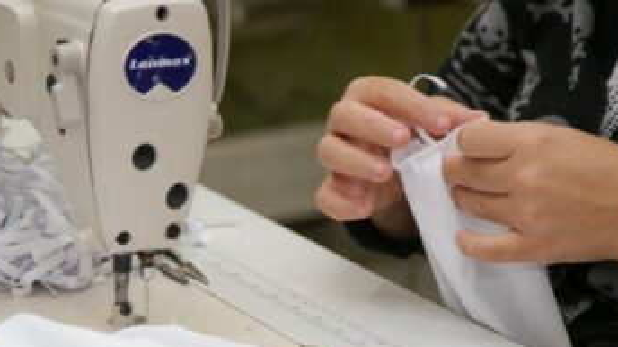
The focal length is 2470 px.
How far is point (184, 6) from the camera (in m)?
1.494
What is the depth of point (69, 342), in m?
1.465
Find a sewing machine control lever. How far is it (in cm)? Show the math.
Position in the image: (67, 83)
Endpoints: (67, 42), (67, 130)
Size in pixels = 130 - 42 = 88 px
Real size ≈ 5.4 cm
Distance = focal length · real size / size in pixels = 2470 · 5.4 / 88 = 151.6 cm
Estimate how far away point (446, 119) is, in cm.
165.0
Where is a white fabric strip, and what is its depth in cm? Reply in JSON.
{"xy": [476, 279], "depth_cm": 167.2}
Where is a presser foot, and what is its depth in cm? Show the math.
Position in the image: (121, 295)
Endpoints: (121, 254), (124, 328)
Size in pixels = √((124 - 121)² + (328 - 254)²) = 74 px
Real size ≈ 4.7 cm
Distance = focal length · real size / size in pixels = 2470 · 4.7 / 74 = 156.9 cm
